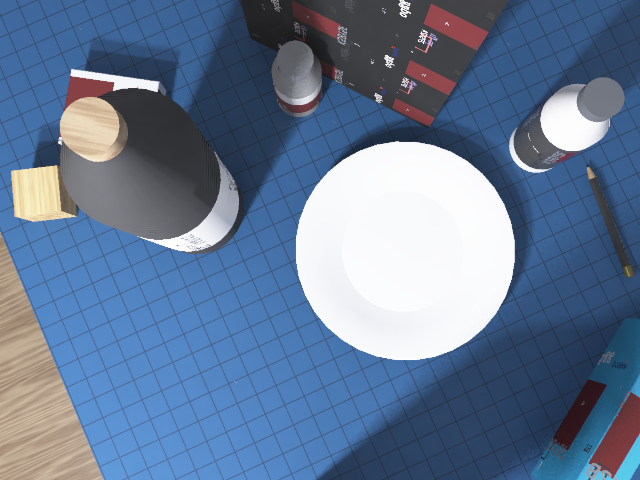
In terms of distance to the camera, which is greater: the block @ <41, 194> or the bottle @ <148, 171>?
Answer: The block.
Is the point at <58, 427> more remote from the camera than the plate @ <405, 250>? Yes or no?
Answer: Yes.
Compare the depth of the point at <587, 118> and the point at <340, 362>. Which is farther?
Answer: The point at <340, 362>.
